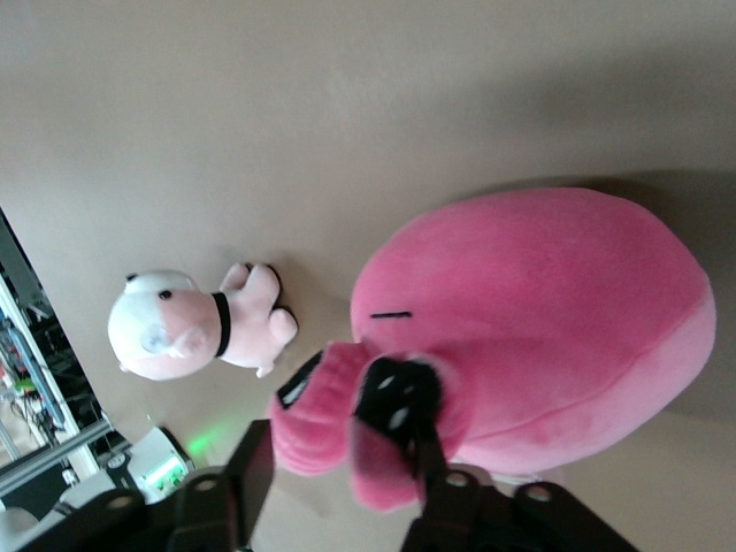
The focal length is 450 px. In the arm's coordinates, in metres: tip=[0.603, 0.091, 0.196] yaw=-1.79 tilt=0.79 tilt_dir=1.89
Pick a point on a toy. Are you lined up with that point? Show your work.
Toy: pixel (167, 327)
Going straight down, the gripper lands at: (341, 439)
Offset right in the image ≈ -0.287 m
Offset up in the image ≈ -0.106 m, ignoring height (the point only appears above the landing spot because of the viewpoint)
Image right, in the arm's axes = (cos(yaw), sin(yaw)) = (cos(-1.79), sin(-1.79)) = (-0.217, -0.976)
Image up, in the arm's axes = (-sin(yaw), cos(yaw)) = (0.976, -0.217)
Move = offset right × image right + offset up × image up = -0.287 × (-0.217, -0.976) + (-0.106) × (0.976, -0.217) = (-0.041, 0.303) m
Goal = tip + move = (0.603, 0.091) + (-0.041, 0.303) = (0.562, 0.394) m
Distance to move = √((-0.041)² + 0.303²) = 0.306 m
Lined up (within 0.02 m)? 0.306 ≥ 0.02, so no
